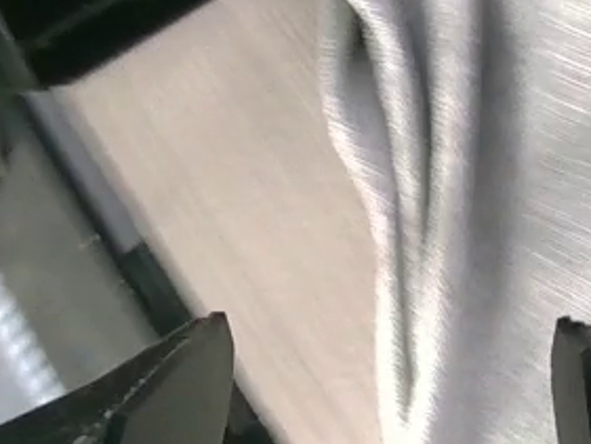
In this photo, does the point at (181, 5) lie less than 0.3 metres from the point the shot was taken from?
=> yes
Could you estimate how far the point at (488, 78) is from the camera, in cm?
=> Its depth is about 19.5 centimetres.
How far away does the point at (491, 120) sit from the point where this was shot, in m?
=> The depth is 0.198 metres.
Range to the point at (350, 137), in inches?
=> Maybe 7.8 inches.
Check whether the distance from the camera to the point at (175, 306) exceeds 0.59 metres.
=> no
